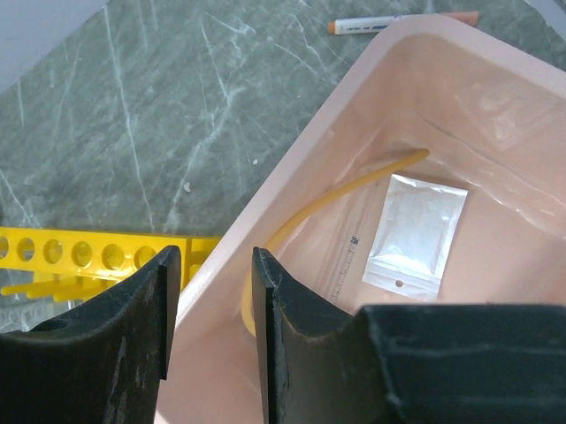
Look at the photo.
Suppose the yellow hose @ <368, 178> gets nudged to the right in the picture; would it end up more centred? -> no
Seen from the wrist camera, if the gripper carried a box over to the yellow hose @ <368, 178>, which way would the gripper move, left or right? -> right
